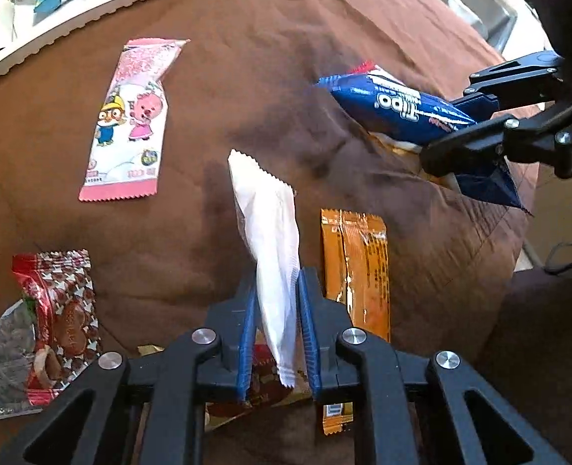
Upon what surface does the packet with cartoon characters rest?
A brown surface
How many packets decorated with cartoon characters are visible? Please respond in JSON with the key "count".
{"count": 1}
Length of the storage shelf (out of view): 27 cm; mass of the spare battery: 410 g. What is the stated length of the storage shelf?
27 cm
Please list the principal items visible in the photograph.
Several wrapped packets, black gripper fingers, brown surface
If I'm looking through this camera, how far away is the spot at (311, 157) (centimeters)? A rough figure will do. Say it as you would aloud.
Nineteen centimetres
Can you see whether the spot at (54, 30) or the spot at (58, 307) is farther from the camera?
The spot at (54, 30)
